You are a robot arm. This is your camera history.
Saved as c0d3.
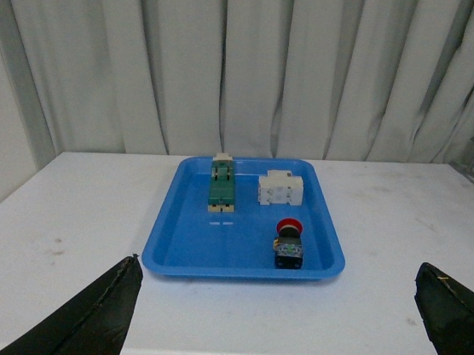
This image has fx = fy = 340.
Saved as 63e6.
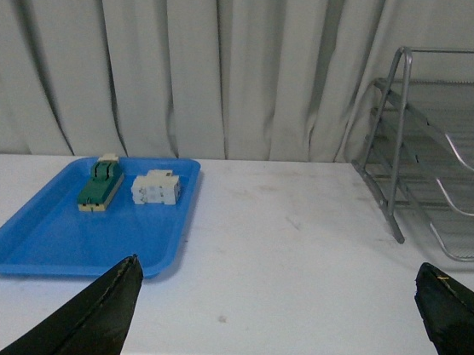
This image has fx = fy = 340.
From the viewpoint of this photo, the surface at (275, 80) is 26.1 inches away.
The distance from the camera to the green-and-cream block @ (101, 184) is 24.1 inches.
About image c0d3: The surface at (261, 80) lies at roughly 25.8 inches from the camera.
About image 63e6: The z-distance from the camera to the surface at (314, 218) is 22.7 inches.
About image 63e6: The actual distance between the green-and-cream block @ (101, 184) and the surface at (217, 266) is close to 11.0 inches.
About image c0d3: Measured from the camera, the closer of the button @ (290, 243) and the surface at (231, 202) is the button @ (290, 243).
